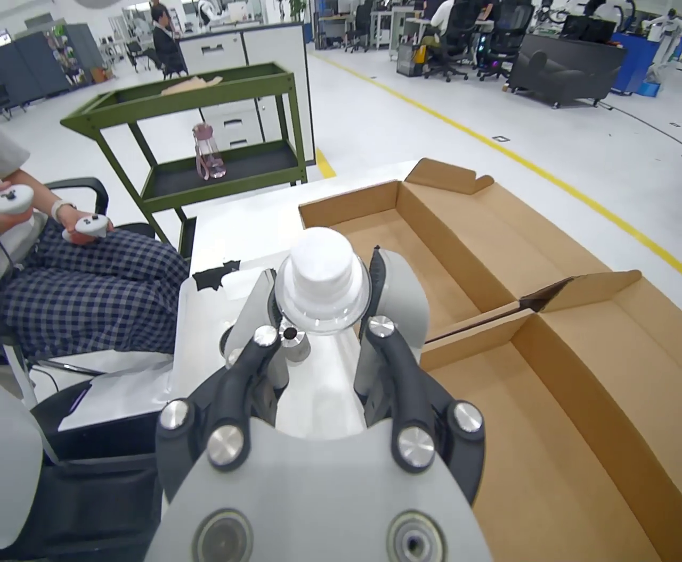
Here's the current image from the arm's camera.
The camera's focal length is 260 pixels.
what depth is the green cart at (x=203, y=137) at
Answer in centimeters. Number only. 103.9
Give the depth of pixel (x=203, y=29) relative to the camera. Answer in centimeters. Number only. 408.0
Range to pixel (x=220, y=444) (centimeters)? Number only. 5.6
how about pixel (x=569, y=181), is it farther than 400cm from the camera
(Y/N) N.
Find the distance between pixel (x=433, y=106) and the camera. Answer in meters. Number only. 2.740
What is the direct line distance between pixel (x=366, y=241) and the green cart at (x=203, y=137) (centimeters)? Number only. 95.3
